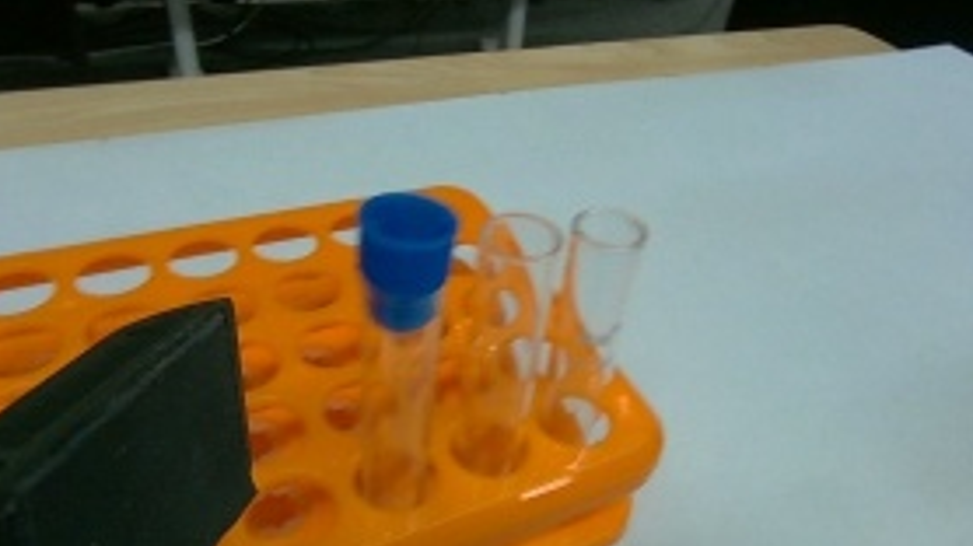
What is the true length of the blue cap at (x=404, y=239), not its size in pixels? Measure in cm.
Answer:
2.2 centimeters
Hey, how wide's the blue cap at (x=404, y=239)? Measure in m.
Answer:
0.014 meters
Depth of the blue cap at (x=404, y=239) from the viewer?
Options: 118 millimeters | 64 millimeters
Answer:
118 millimeters
